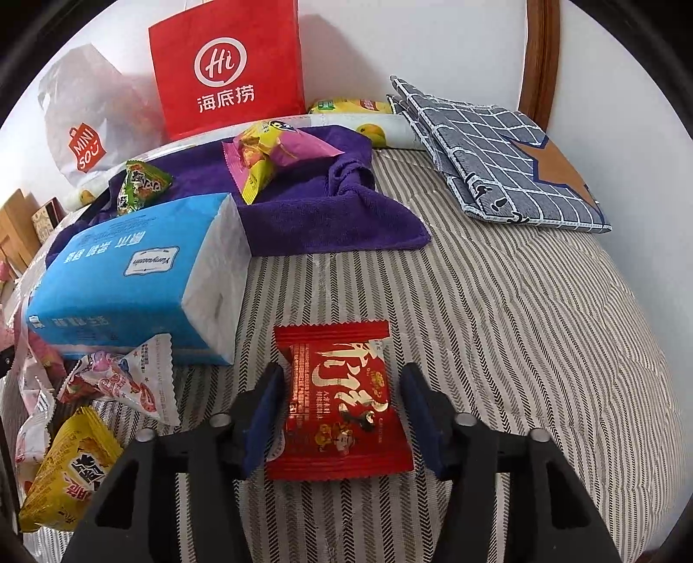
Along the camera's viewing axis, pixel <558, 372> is 11.7 centimetres out.
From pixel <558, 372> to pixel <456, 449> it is 11.1 centimetres.
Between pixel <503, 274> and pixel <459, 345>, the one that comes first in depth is pixel <459, 345>.
